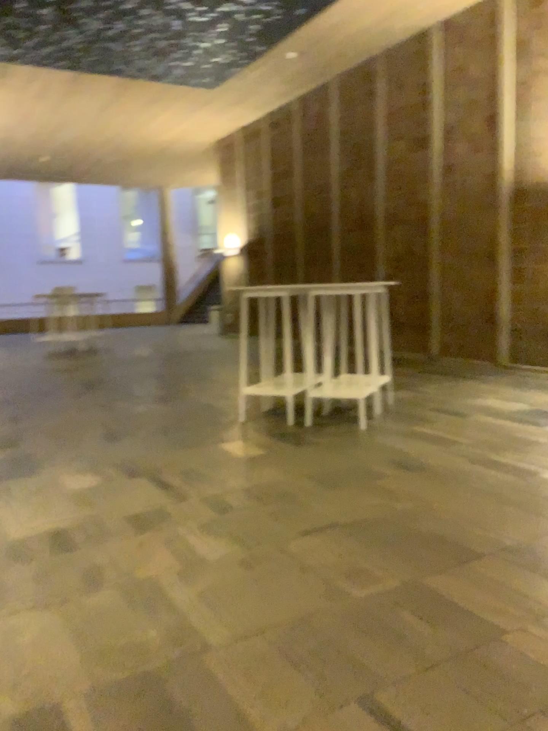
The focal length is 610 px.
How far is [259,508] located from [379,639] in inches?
51.5

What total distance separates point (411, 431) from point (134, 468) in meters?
2.14

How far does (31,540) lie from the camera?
2.93m

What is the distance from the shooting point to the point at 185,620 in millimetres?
2180

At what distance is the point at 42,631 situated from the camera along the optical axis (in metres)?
2.13

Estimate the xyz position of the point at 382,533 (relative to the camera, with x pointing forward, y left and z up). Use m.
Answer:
(2.88, -0.51, -0.83)

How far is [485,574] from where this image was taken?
96.6 inches

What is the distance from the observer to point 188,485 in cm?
365

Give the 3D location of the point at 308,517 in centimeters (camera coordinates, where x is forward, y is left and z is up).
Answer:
(312, -18, -81)

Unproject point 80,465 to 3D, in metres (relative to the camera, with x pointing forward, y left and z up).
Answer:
(4.06, 1.28, -0.71)

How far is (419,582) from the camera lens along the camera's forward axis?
2.40 meters

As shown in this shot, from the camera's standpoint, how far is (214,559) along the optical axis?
266 centimetres

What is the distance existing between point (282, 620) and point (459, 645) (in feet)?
1.96

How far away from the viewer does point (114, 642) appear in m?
2.05

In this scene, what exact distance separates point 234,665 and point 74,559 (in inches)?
43.1

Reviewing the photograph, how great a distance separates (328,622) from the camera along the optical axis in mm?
2133
